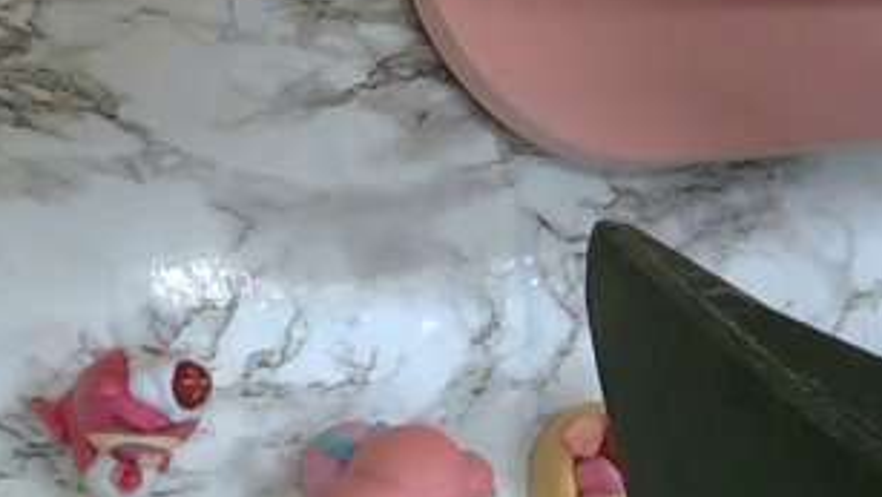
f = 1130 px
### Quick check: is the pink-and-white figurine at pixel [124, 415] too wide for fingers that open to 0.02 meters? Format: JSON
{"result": true}

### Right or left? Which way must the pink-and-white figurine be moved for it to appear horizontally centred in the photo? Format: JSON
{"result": "right"}

